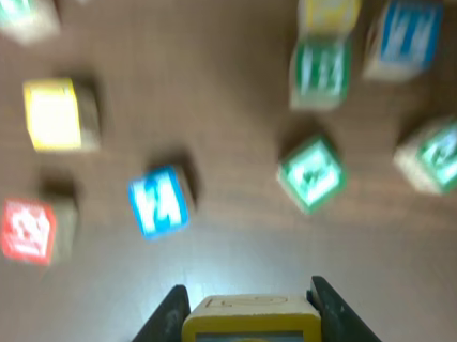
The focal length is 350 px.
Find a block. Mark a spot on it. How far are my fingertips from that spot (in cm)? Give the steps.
Where the fingertips would meet: pixel (239, 310), depth ≈ 9.5 cm
Block: pixel (252, 336), depth ≈ 7.3 cm
Ahead = object depth − fingertip depth = 7.3 − 9.5 = -2.2 cm
Right of the fingertips ≈ 0.3 cm
Down from the fingertips ≈ -0.3 cm
Total distance = √(ahead² + right² + down²) = √((-2.2)² + 0.3² + (-0.3)²) = 2.2 cm
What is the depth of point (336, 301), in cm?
7.6
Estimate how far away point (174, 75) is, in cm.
23.1
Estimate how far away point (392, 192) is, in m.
0.231
